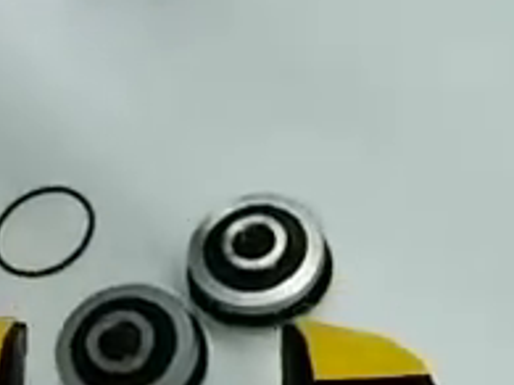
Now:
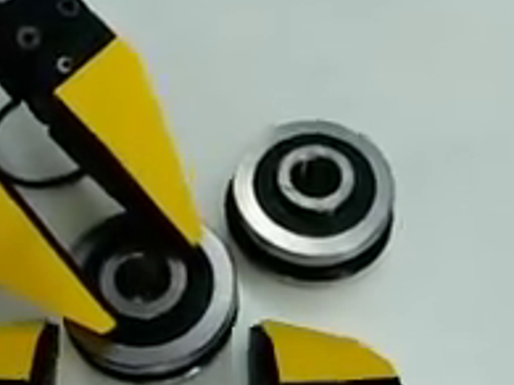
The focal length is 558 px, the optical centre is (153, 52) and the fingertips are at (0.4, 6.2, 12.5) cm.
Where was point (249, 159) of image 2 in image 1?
[200, 235]
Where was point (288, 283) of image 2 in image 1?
[242, 332]
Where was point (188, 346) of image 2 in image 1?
out of view
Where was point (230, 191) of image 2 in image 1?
[188, 263]
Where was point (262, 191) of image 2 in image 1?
[211, 261]
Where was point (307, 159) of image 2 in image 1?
[245, 229]
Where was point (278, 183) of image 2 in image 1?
[223, 252]
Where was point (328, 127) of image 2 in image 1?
[264, 197]
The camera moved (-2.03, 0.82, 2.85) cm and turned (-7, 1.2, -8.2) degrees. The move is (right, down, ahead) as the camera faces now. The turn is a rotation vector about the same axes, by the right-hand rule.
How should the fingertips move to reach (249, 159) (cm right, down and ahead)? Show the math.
Same point in image 1: (200, 235)
Lens distortion: small
Corrected for the turn = (200, 235) rotated by (7, -1.2, 8.2) degrees = (166, 166)
Parallax in x = 166 - 249 = -83 px
Pixels from centre = 166 - 153 = 13 px
Depth = (focal length · move right - pixels from centre · move ahead) / parallax = (558 · (-2.03) - 13 · 2.85) / (-83) = (-1132.74 - 37.05) / (-83) = -1169.79 / (-83) = 14.1 cm
Right of the camera = (x - centre x) · depth / focal length = (249 - 153) · 14.1 / 558 = 2.4 cm
Down from the camera = (y - centre y) · depth / focal length = (159 - 52) · 14.1 / 558 = 2.7 cm
From the fingertips = (right, down, depth) - fingertips = (2.4, 2.7, 14.1) - (0.4, 6.2, 12.5) = (2.0, -3.5, 1.6) cm
Would closing now pinch that exact spot? no
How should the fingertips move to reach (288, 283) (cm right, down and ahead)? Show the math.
Same point in image 1: (242, 332)
Lens distortion: large, but it has little effect on this depth
Corrected for the turn = (242, 332) rotated by (7, -1.2, 8.2) degrees = (192, 259)
Parallax in x = 192 - 288 = -96 px
Pixels from centre = 192 - 153 = 39 px
Depth = (focal length · move right - pixels from centre · move ahead) / parallax = (558 · (-2.03) - 39 · 2.85) / (-96) = (-1132.74 - 111.15) / (-96) = -1243.89 / (-96) = 13.0 cm
Right of the camera ≈ 3.4 cm
Down from the camera ≈ 5.8 cm
From the fingertips = (right, down, depth) - fingertips = (3.4, 5.8, 13.0) - (0.4, 6.2, 12.5) = (3.0, -0.4, 0.5) cm
Would closing now pinch that exact spot? maybe
